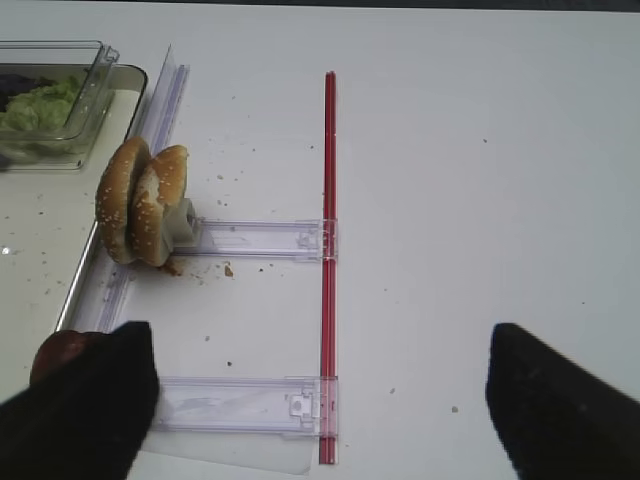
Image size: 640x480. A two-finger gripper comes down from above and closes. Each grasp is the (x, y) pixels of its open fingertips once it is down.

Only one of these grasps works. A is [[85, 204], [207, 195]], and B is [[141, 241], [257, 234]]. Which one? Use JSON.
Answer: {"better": "A", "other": "finger_hits_object"}

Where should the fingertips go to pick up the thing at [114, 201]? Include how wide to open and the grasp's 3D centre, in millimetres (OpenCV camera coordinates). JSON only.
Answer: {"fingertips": [[90, 196], [204, 195]], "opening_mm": 80, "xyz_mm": [-126, -21, 353]}

